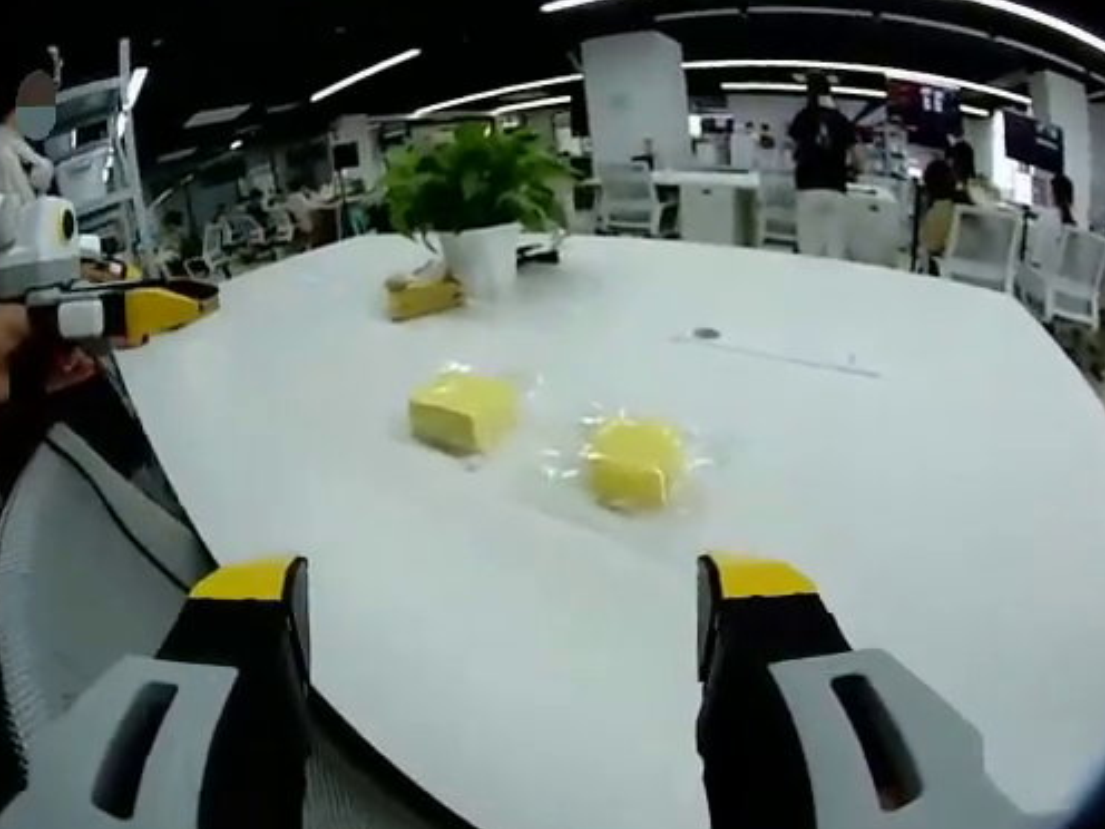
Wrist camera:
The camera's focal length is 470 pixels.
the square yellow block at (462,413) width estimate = 4.1 inches
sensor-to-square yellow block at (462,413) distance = 16.6 inches
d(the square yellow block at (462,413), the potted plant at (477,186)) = 18.9 inches
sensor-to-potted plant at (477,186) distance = 30.0 inches
